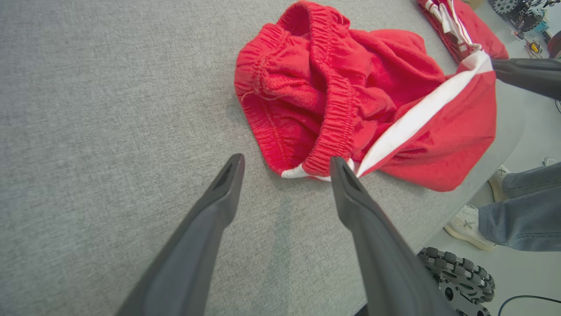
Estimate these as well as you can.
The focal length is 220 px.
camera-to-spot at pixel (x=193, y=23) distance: 168 millimetres
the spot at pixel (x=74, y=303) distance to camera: 95 millimetres
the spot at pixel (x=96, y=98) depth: 124 millimetres
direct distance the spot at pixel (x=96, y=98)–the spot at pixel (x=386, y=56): 199 millimetres
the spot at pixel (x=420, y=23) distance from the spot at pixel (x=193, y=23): 333 millimetres
